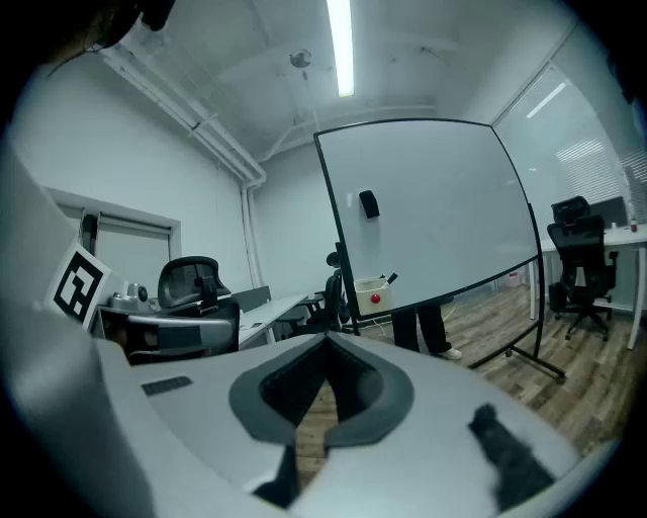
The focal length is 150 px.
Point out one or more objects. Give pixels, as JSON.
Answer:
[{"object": "marker", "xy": [391, 278]}]

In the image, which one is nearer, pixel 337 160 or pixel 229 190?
pixel 337 160

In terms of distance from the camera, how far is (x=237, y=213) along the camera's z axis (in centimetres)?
219.7

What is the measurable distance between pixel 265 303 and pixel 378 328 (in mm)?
1790

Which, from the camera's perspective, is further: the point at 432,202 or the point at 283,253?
the point at 283,253

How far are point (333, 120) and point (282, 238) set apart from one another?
231.1 centimetres

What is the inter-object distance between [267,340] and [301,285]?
1.322 meters

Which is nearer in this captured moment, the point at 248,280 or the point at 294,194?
the point at 248,280

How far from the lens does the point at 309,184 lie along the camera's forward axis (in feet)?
8.227

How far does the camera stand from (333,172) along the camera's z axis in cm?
62.8

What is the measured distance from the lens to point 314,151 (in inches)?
99.03

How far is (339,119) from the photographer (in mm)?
2179

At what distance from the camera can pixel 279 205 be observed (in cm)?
256.5

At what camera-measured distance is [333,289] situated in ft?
4.525

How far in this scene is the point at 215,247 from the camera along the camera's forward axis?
64.03 inches

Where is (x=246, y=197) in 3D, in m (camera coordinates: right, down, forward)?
(-1.419, -1.080, 2.424)

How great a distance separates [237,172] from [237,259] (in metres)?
1.440

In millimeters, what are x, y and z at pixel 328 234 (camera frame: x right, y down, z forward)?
(29, -397, 2450)
